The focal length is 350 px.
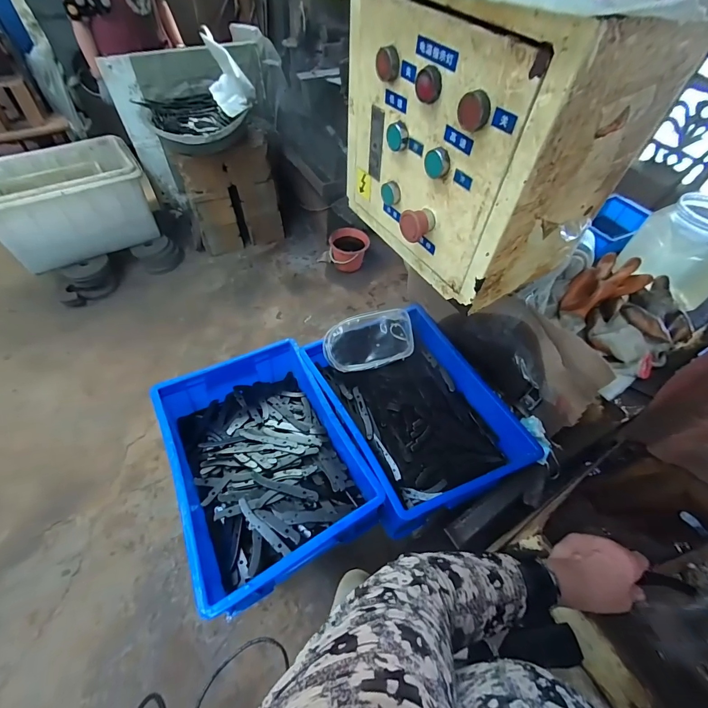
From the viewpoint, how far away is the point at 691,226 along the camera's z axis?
23.37 inches

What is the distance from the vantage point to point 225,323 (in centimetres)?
173.4

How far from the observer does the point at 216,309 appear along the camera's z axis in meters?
1.771

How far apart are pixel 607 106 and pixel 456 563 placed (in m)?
0.422

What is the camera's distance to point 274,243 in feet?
6.860

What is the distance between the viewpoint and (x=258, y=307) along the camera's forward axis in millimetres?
1823

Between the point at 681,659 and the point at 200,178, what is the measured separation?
2.228 meters

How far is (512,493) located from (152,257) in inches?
80.96

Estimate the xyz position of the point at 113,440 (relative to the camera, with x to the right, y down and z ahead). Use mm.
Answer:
(-922, 331, 1344)

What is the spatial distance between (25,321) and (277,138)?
5.119 feet

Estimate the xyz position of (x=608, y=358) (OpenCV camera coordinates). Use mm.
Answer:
(404, 7, 557)

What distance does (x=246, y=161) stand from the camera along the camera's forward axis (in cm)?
175.7

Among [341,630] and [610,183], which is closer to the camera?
[341,630]

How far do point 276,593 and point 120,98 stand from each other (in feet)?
7.543

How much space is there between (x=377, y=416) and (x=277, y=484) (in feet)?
0.786

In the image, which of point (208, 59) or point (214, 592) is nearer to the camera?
point (214, 592)

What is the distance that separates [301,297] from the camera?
1868 mm

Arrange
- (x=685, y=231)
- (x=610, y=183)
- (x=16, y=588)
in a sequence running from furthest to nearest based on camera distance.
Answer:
1. (x=16, y=588)
2. (x=685, y=231)
3. (x=610, y=183)

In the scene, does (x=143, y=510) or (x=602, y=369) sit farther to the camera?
(x=143, y=510)

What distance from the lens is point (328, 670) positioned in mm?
190

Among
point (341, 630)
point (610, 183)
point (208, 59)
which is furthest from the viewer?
point (208, 59)

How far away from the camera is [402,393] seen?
765 millimetres

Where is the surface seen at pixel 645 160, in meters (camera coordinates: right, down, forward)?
(1.692, -1.128, 2.040)
